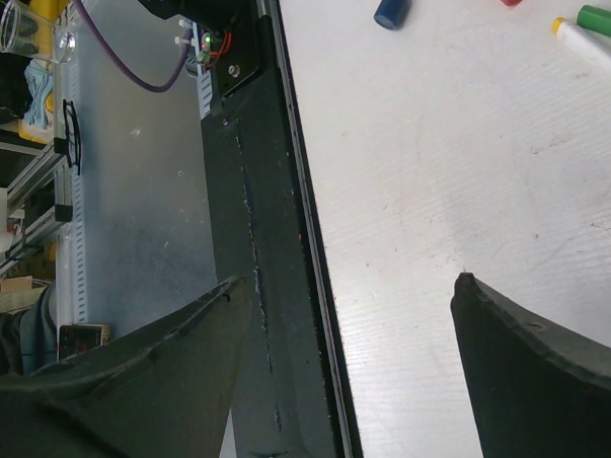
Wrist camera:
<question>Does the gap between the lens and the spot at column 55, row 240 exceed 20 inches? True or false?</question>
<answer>True</answer>
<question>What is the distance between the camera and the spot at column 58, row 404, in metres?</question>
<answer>Roughly 0.056 metres</answer>
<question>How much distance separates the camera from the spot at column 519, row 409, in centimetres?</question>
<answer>Roughly 8.6 centimetres</answer>
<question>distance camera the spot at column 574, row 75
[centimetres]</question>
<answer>Roughly 25.7 centimetres</answer>
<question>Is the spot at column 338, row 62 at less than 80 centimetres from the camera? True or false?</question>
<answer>True</answer>
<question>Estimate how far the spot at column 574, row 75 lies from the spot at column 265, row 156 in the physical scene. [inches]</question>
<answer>Roughly 11.2 inches</answer>
